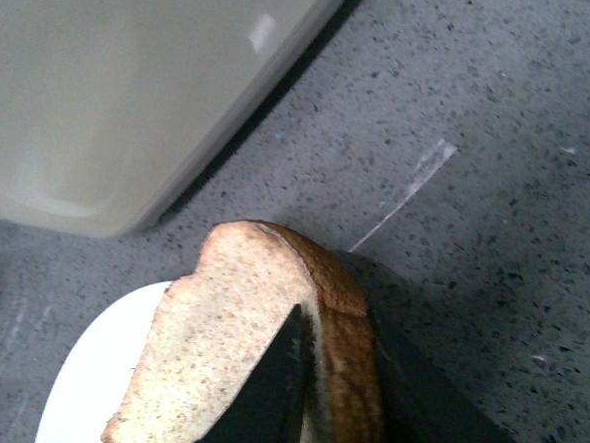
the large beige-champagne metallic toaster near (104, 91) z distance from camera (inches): 5.1
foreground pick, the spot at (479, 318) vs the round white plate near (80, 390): spot at (479, 318)
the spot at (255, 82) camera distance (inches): 6.2
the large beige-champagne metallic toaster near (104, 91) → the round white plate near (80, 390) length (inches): 6.1
